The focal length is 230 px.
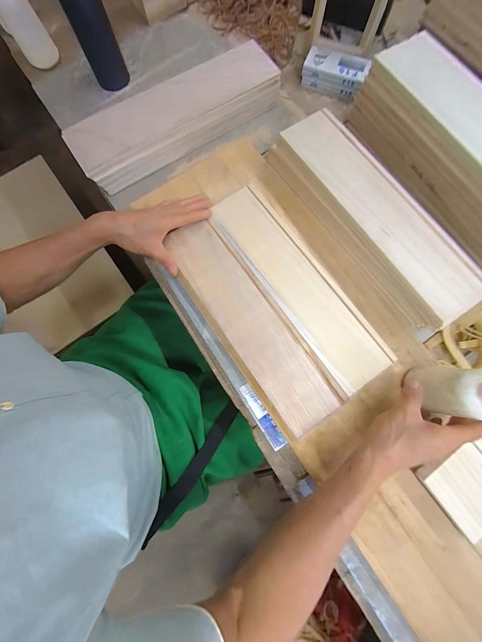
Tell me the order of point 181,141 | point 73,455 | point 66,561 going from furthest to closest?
point 181,141 > point 73,455 > point 66,561

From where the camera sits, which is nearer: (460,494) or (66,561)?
(66,561)

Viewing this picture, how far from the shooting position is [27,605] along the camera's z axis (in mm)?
130

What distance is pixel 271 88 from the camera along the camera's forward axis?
41.6cm

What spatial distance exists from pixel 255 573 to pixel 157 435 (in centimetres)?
20.4

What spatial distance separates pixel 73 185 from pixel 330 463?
2.051 metres

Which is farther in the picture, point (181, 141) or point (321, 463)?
point (181, 141)

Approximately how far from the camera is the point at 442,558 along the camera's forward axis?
294mm

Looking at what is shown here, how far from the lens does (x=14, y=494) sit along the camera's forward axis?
14.8 centimetres

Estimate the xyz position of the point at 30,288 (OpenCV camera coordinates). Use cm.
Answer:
(-31.6, -4.9, 34.2)

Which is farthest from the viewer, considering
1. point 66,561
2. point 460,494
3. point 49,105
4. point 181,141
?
point 49,105

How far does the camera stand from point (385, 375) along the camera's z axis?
34.5 cm

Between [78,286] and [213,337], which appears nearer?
[213,337]

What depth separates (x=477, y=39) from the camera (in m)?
0.397

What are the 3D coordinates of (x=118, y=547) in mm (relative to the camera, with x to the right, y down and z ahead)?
(-100, 185, 186)

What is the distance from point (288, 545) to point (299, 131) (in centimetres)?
55.9

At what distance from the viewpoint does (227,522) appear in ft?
2.919

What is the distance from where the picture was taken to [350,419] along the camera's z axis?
12.99 inches

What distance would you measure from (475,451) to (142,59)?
0.898m

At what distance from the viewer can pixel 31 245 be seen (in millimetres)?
319

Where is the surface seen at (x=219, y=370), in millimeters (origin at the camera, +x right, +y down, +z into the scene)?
(-34, 78, 362)

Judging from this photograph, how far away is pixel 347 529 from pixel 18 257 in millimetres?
528

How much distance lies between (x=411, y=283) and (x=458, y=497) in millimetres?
280
